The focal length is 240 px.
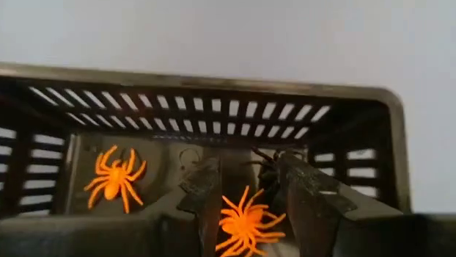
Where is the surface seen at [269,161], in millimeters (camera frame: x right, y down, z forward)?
(21, 17, 124)

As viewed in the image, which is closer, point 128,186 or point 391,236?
point 391,236

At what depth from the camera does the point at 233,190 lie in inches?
4.77

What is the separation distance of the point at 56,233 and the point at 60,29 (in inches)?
5.82

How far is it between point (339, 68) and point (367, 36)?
1.09 inches

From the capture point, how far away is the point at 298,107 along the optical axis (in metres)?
0.086

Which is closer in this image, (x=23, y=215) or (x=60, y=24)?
(x=23, y=215)

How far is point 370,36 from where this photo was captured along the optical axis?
142 mm

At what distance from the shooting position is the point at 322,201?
69mm

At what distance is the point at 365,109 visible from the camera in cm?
8.2

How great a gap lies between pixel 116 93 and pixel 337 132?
8.5cm

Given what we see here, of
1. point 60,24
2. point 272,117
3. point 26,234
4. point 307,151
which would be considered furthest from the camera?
point 60,24

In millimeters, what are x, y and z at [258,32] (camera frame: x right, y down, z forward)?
(18, -56, 141)

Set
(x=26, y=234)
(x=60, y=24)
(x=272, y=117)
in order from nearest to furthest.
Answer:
1. (x=26, y=234)
2. (x=272, y=117)
3. (x=60, y=24)

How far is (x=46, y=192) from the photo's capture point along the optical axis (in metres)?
0.114

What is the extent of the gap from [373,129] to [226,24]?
10.0 centimetres

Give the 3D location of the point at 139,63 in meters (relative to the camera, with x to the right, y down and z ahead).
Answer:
(-0.051, -0.037, 0.137)

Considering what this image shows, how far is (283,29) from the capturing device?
142 mm

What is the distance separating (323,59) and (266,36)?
3.5 centimetres

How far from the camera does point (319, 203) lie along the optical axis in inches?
2.79

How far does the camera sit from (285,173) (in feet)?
0.316

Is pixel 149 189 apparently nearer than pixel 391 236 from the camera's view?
No

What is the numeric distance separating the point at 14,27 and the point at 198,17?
10.8 centimetres
